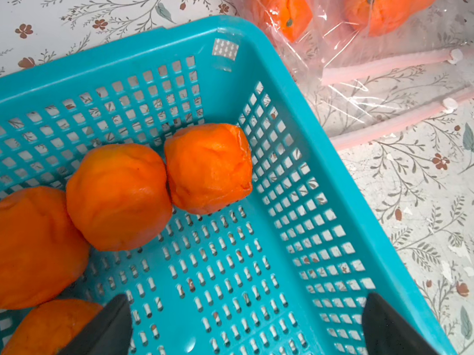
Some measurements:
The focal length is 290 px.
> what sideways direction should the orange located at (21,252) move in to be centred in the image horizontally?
right
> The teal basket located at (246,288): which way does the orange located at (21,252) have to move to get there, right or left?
right
